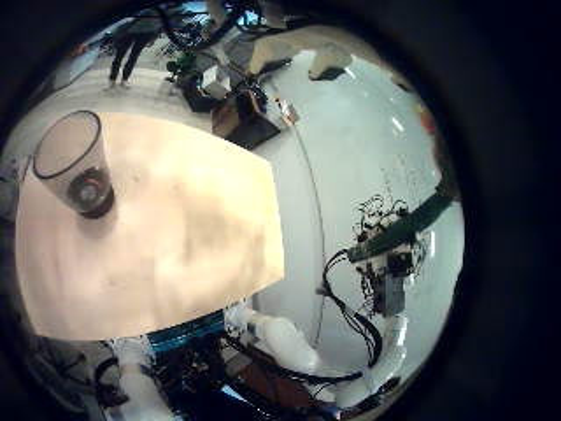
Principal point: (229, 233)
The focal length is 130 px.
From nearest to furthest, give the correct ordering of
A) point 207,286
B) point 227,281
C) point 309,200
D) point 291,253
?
1. point 207,286
2. point 227,281
3. point 309,200
4. point 291,253

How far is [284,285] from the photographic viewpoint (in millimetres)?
1246

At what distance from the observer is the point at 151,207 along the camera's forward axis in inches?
14.11

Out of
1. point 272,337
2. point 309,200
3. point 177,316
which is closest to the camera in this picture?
point 272,337

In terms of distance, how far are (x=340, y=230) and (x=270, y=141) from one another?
3.999ft

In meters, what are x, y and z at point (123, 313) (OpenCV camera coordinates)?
(-0.298, 0.227, 0.268)

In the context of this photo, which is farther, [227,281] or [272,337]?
[227,281]

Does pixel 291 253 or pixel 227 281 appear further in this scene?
pixel 291 253

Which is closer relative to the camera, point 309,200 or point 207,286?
point 207,286

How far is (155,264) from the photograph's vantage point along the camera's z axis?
0.35 meters

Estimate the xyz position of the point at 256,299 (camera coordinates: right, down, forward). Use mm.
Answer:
(353, 829, 1527)

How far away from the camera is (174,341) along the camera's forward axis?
1.270 feet

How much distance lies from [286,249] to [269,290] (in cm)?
52.6

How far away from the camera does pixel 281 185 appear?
4.108 ft

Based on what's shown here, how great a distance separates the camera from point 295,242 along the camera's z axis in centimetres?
116.4

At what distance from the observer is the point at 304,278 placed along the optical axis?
1.09 m

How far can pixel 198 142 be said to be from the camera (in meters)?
0.48

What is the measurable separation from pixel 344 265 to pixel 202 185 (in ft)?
3.75

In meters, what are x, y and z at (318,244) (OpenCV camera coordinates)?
(0.770, 0.098, 0.994)

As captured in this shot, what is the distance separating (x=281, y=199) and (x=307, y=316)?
121.4 centimetres

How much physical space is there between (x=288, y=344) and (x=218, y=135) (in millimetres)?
1884

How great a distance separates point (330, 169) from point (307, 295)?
1.14 metres

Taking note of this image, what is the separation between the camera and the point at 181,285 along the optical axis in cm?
39.2
